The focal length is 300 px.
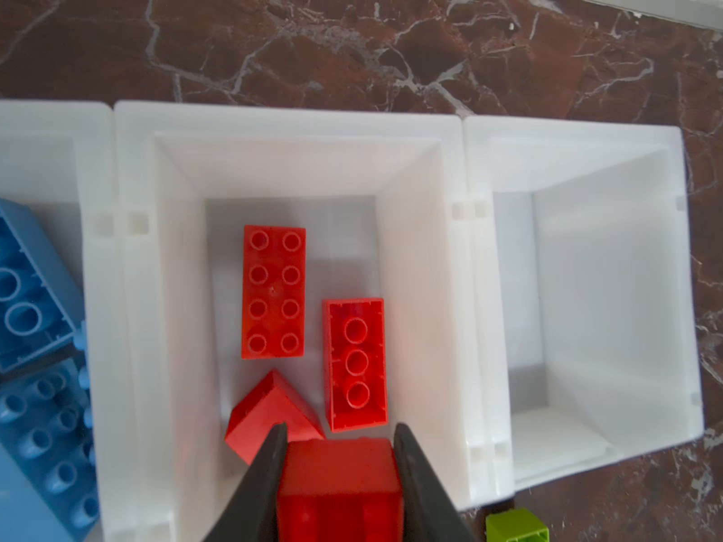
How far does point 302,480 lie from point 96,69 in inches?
8.18

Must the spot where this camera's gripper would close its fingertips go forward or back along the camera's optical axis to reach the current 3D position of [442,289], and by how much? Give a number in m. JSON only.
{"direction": "forward", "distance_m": 0.030}

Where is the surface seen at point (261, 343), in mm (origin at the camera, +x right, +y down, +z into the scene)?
(-51, 34, 150)

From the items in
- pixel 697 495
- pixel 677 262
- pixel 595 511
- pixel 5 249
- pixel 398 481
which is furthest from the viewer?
pixel 697 495

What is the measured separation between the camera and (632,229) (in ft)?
0.56

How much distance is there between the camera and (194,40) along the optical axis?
0.539 feet

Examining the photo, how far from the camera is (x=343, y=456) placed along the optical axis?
0.08 m

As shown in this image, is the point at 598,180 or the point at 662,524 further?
the point at 662,524

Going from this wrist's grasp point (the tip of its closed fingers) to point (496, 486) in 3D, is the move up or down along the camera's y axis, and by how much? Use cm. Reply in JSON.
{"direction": "down", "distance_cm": 2.8}

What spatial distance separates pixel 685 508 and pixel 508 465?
0.913ft

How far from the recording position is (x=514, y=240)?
222 mm

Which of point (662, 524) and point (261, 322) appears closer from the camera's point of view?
point (261, 322)

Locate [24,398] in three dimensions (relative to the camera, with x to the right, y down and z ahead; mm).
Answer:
(-134, 47, 111)

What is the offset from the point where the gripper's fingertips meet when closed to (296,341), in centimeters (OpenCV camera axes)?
(-2.7, -1.7, 6.2)

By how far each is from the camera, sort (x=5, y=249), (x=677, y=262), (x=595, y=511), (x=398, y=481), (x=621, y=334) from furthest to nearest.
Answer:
(x=595, y=511) > (x=621, y=334) > (x=677, y=262) > (x=5, y=249) > (x=398, y=481)

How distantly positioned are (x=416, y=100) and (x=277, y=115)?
0.443ft

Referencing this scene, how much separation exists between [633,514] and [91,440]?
371 millimetres

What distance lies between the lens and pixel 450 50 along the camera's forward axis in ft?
0.70

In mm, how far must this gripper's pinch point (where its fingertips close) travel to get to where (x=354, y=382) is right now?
68

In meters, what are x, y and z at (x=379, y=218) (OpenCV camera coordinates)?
(0.010, -0.030, 0.187)

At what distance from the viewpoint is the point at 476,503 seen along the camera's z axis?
4.77 inches

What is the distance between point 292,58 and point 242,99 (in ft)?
0.13

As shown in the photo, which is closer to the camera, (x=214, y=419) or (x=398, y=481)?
(x=398, y=481)

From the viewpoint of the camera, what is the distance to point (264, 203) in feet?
0.56

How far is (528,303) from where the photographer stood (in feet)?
0.74

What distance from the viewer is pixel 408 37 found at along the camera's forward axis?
20.3cm

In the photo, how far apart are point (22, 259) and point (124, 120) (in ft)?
0.32
